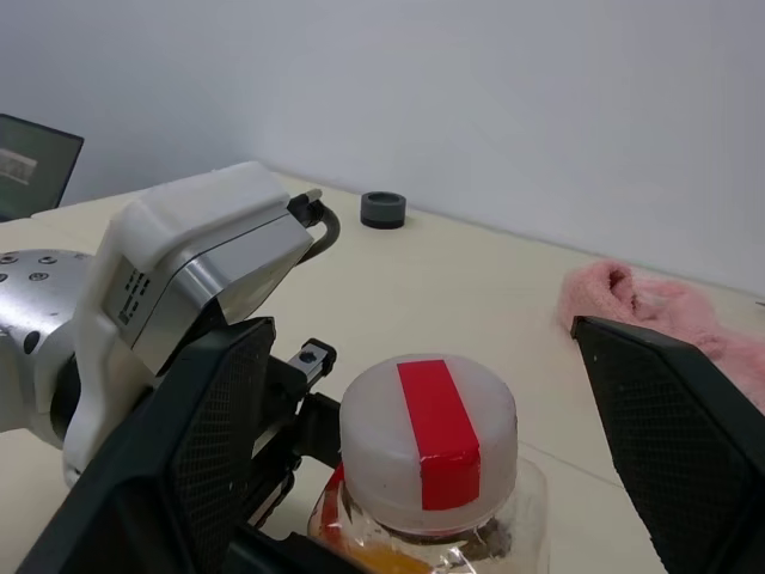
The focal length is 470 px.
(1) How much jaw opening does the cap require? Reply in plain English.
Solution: For the cap, the width is 1.5 inches.
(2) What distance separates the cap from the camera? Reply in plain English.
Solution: The cap lies at roughly 3.7 inches from the camera.
